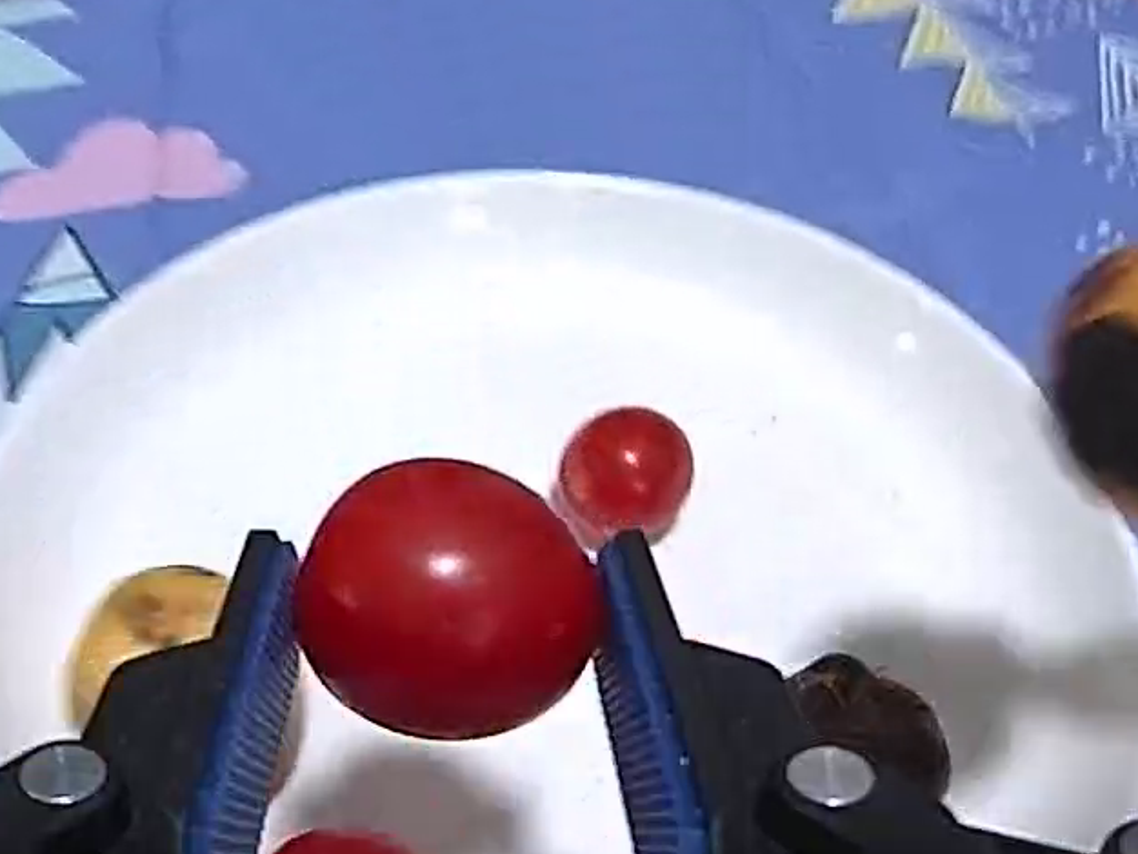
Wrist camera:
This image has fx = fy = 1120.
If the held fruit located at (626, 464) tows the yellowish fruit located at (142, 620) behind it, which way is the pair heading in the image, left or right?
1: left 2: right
2

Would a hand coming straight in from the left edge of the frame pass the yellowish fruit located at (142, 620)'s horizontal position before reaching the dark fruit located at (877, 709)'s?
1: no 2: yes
2

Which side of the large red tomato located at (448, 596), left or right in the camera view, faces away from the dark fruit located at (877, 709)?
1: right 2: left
2

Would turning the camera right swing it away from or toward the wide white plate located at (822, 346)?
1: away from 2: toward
2

